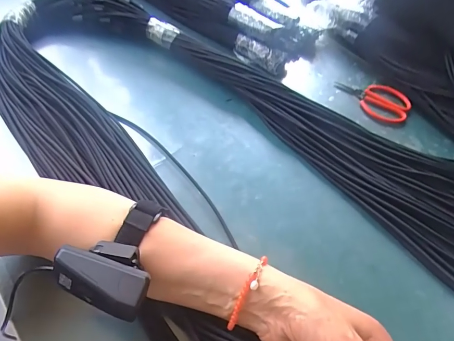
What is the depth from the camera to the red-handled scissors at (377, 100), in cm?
51.7
